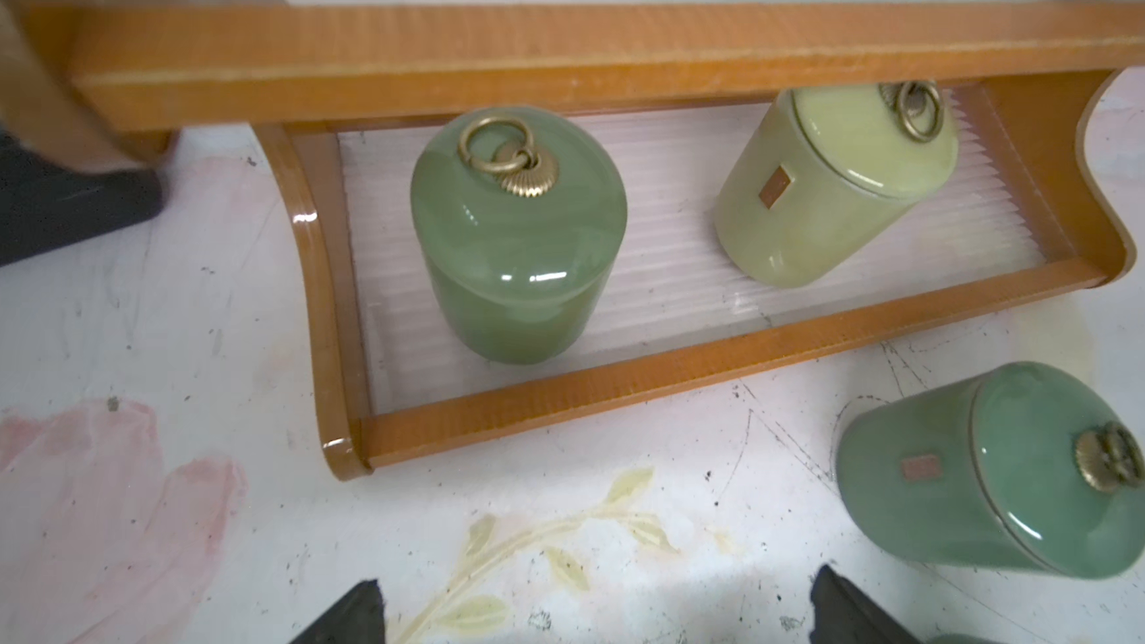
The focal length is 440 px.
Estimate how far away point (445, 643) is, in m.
0.189
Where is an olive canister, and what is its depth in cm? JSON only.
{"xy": [850, 153], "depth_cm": 17.8}
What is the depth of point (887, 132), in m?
0.176
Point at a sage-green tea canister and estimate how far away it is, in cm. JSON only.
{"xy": [520, 202], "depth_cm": 14.3}
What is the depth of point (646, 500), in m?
0.224
